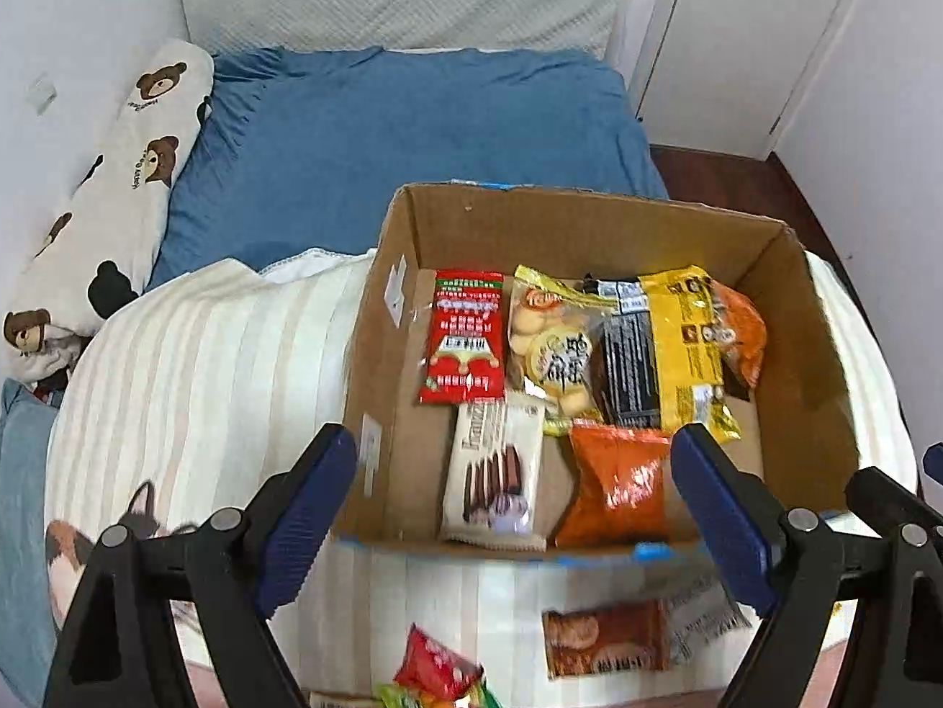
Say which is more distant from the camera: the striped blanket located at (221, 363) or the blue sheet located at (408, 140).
the blue sheet
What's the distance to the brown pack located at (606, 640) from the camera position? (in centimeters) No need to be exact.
25 cm
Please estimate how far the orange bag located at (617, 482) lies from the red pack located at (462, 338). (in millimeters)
153 mm
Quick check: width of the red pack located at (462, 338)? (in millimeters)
57 mm
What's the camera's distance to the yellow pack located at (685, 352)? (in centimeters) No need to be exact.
34 cm
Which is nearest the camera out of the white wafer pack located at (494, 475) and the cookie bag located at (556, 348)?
the white wafer pack
